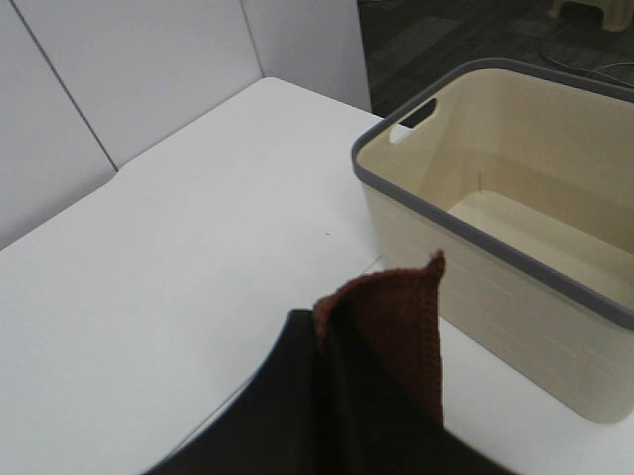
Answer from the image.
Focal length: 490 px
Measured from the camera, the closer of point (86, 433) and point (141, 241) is point (86, 433).
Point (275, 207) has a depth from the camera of 82.8 cm.
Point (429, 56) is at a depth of 256.3 cm.
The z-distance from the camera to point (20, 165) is 90.8 cm.
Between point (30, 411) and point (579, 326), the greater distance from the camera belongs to point (30, 411).
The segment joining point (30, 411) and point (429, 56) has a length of 240.6 cm.
